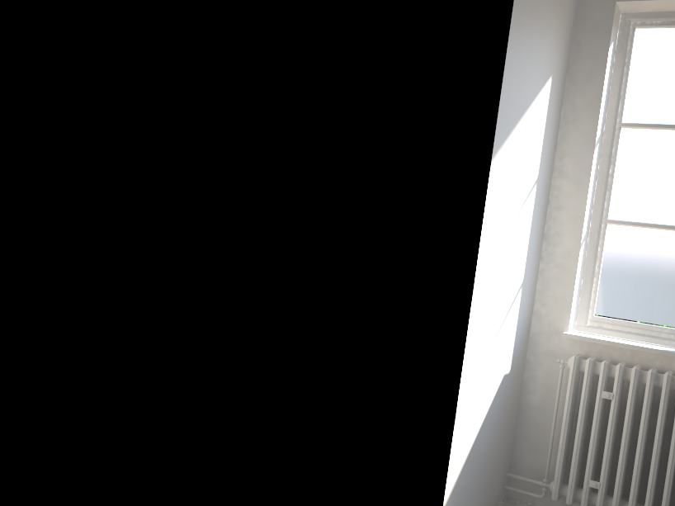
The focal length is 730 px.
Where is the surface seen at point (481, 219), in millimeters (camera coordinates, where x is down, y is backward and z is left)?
(-92, -2043, -403)

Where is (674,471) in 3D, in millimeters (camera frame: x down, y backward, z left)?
(930, -3083, -1433)

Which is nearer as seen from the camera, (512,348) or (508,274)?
(508,274)

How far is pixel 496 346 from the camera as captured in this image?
3.02 meters

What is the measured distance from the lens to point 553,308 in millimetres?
3437

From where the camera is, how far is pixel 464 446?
2826mm

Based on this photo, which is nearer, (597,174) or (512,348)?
(512,348)

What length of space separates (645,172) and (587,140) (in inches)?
12.9

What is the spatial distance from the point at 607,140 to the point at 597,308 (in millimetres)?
806

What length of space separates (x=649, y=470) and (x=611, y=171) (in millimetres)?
1387

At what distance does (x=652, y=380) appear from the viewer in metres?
3.07

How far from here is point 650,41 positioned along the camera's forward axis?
3.47 m

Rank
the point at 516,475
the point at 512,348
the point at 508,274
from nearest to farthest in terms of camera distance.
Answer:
the point at 508,274 < the point at 512,348 < the point at 516,475

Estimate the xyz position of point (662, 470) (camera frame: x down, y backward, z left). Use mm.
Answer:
(949, -3171, -1420)

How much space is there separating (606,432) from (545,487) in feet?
1.24

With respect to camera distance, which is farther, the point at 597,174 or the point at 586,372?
the point at 597,174

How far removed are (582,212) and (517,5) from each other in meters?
1.11

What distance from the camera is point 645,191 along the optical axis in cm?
344

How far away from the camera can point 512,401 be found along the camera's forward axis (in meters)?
3.37

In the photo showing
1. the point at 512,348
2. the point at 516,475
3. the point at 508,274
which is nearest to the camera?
the point at 508,274

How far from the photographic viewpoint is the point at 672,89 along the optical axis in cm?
341

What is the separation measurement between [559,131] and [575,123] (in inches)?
3.2

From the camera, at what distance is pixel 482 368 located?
2894mm
